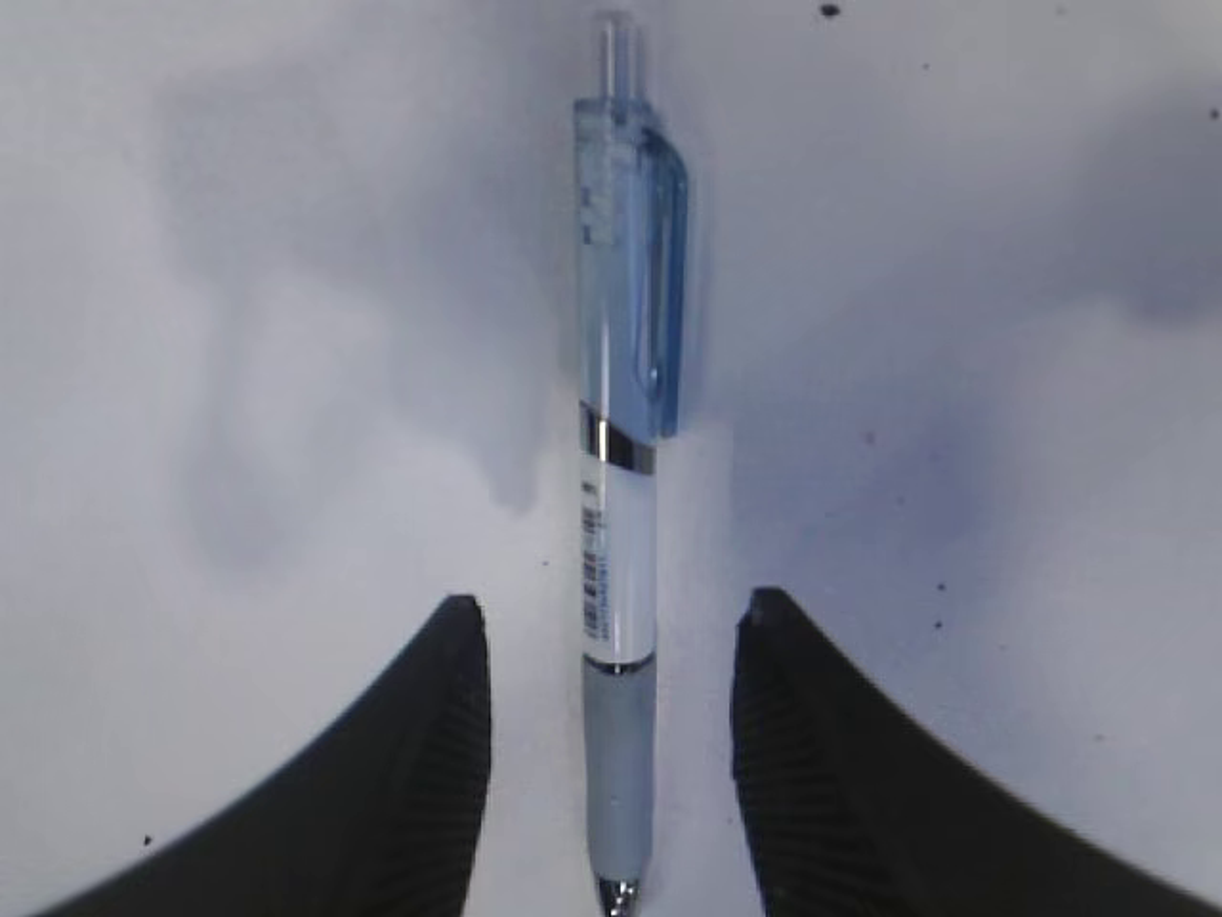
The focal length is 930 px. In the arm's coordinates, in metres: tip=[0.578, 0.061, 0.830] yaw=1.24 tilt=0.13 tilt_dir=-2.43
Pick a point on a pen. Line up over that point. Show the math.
Pen: pixel (631, 172)
Where the gripper would land: (618, 543)
Offset right in the image ≈ 0.001 m
Offset up in the image ≈ 0.053 m
Image right, in the arm's axes = (cos(yaw), sin(yaw)) = (cos(1.24), sin(1.24)) = (0.325, 0.946)
Image up, in the arm's axes = (-sin(yaw), cos(yaw)) = (-0.946, 0.325)
Move = offset right × image right + offset up × image up = 0.001 × (0.325, 0.946) + 0.053 × (-0.946, 0.325) = (-0.050, 0.018) m
Target = tip + move = (0.578, 0.061) + (-0.050, 0.018) = (0.528, 0.079) m
Length of the move = √((-0.050)² + 0.018²) = 0.053 m
Lined up before moving (within 0.02 m)? 0.053 ≥ 0.02, so no
